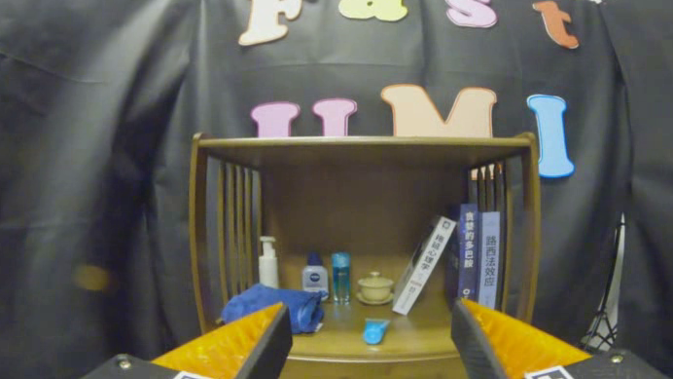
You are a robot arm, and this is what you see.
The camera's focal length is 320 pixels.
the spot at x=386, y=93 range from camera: 84 cm.
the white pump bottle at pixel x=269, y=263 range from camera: 70 cm.
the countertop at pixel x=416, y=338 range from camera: 50 cm.
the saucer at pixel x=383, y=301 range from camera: 68 cm.
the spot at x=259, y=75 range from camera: 89 cm.
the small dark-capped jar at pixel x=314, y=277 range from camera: 73 cm.
